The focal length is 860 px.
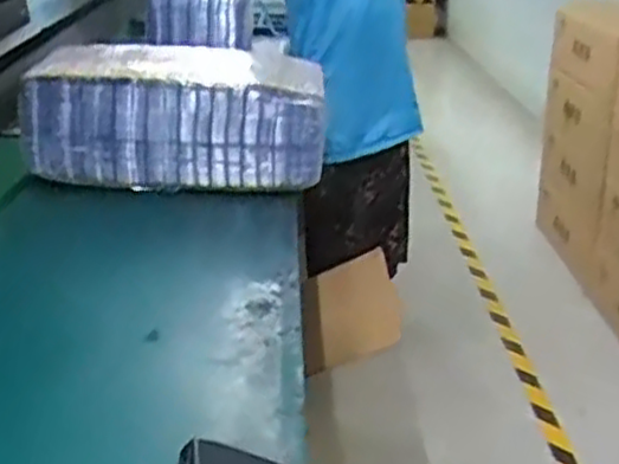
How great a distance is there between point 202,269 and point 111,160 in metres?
0.286

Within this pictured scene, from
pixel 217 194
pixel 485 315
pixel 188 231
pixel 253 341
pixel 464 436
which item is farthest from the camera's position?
pixel 485 315

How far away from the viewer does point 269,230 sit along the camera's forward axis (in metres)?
1.047

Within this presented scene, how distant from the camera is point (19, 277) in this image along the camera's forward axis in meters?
0.811

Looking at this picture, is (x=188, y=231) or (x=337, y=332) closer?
(x=188, y=231)

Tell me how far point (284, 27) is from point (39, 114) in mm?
1027

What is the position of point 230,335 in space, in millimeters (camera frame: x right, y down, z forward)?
(-74, 96, 800)

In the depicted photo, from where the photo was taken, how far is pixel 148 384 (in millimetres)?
740

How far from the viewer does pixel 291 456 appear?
2.058 feet

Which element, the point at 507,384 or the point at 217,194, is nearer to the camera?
the point at 217,194

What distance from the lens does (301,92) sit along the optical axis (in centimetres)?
107.9

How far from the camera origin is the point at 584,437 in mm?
2181

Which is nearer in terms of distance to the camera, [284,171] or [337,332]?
[284,171]

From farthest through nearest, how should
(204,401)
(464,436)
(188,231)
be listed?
(464,436) > (188,231) > (204,401)

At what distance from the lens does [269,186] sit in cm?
113.6

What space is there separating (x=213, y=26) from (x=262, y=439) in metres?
1.244

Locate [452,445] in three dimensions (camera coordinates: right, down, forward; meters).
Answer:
(0.347, 0.518, 2.104)

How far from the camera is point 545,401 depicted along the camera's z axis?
223.8 cm

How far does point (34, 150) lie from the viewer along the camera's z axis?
1.111m

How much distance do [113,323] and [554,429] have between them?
1.651m

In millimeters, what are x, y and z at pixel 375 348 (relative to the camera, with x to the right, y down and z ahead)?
(147, 259, 1920)

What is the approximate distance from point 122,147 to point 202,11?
2.331ft

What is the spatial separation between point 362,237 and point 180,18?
2.639 ft
